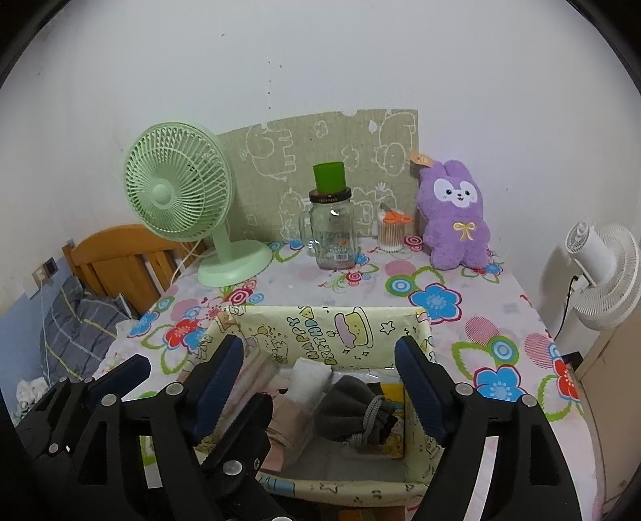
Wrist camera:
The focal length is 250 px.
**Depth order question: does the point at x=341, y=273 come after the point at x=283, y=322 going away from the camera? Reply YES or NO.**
YES

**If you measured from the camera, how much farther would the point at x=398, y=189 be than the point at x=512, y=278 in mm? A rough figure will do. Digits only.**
137

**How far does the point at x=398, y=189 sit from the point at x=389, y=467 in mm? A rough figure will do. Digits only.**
489

